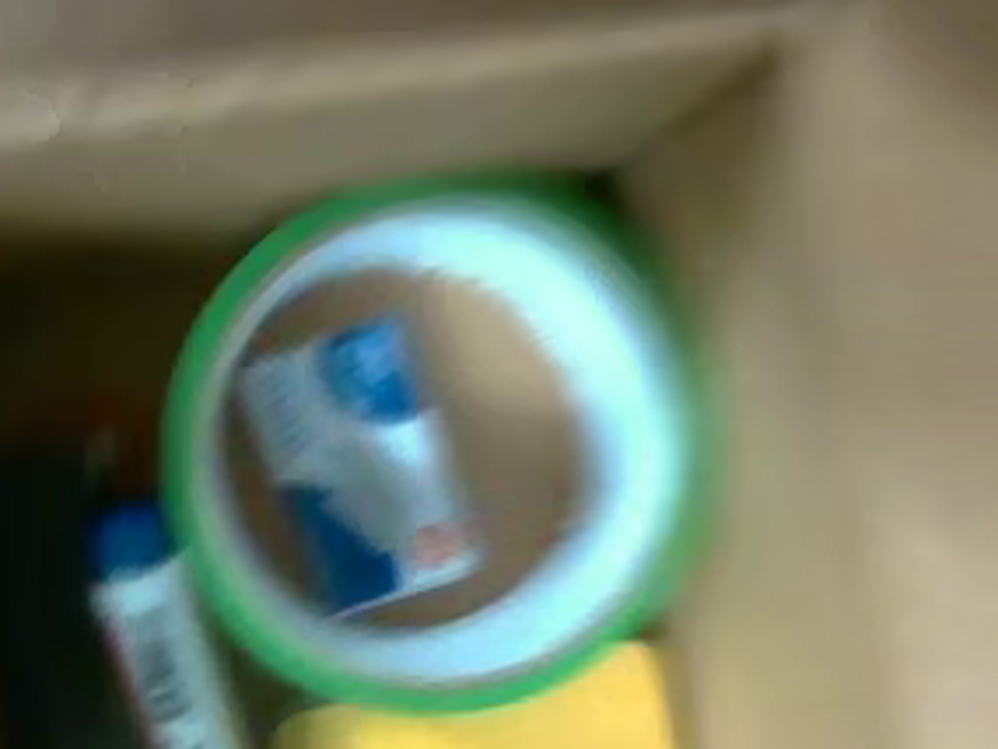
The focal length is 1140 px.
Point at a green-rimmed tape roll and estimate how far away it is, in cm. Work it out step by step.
Pixel: (506, 232)
Opposite edges: (166, 442), (709, 442)
Span in the image = 709 - 166 = 543 px
Real span ≈ 9.1 cm
Depth = focal length × real span / span in the image = 1140 × 9.1 / 543 = 19.1 cm
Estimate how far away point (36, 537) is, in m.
0.201
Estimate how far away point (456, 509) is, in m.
0.228
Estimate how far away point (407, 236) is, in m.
0.197
